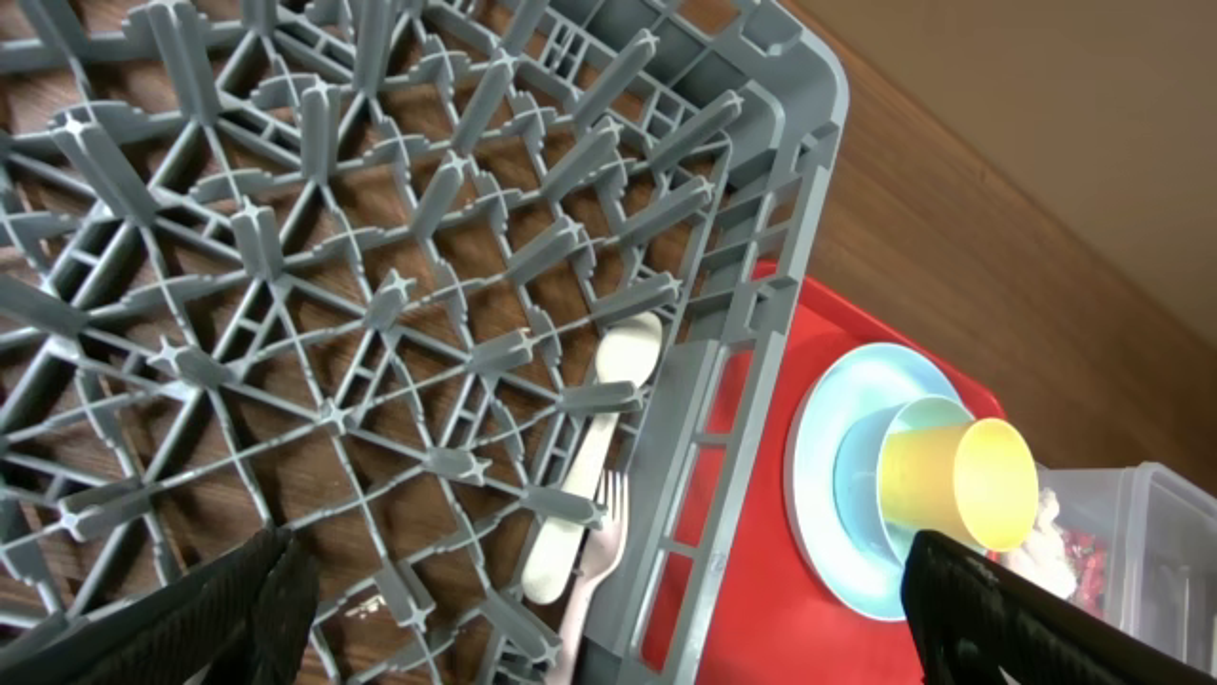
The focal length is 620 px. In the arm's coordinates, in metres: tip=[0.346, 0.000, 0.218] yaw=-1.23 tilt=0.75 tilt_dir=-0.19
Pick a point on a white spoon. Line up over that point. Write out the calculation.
White spoon: at (628, 351)
Going straight down, the gripper lands at: (403, 484)
Error right in the picture ≈ 0.109 m
Error up in the picture ≈ 0.071 m
Picture right, in the arm's axes = (cos(yaw), sin(yaw)) = (cos(-1.23), sin(-1.23)) = (0.334, -0.942)
Picture up, in the arm's axes = (-sin(yaw), cos(yaw)) = (0.942, 0.334)
Move = error right × picture right + error up × picture up = 0.109 × (0.334, -0.942) + 0.071 × (0.942, 0.334) = (0.103, -0.079) m
Target = tip + move = (0.346, 0.000) + (0.103, -0.079) = (0.449, -0.079) m
Length of the move = √(0.103² + (-0.079)²) = 0.130 m
Lined up to begin with (within 0.02 m)? 0.130 ≥ 0.02, so no
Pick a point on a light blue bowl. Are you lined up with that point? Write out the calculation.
Light blue bowl: at (909, 423)
Going straight down, the gripper lands at: (403, 484)
Error right in the picture ≈ 0.301 m
Error up in the picture ≈ 0.037 m
Picture right, in the arm's axes = (cos(yaw), sin(yaw)) = (cos(-1.23), sin(-1.23)) = (0.334, -0.942)
Picture up, in the arm's axes = (-sin(yaw), cos(yaw)) = (0.942, 0.334)
Move = error right × picture right + error up × picture up = 0.301 × (0.334, -0.942) + 0.037 × (0.942, 0.334) = (0.135, -0.271) m
Target = tip + move = (0.346, 0.000) + (0.135, -0.271) = (0.481, -0.271) m
Length of the move = √(0.135² + (-0.271)²) = 0.303 m
Lined up (within 0.02 m)? 0.303 ≥ 0.02, so no
